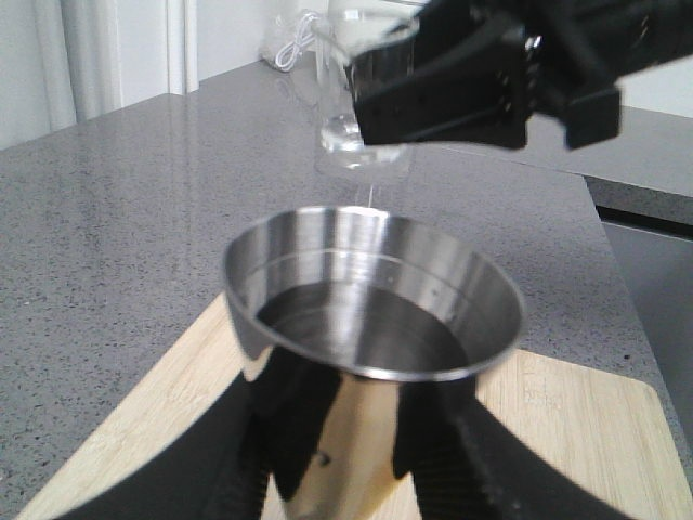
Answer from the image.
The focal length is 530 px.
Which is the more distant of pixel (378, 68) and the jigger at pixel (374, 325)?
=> pixel (378, 68)
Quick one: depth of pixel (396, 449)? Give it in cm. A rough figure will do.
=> 8 centimetres
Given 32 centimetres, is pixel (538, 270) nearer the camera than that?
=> no
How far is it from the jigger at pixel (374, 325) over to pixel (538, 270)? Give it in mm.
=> 409 millimetres
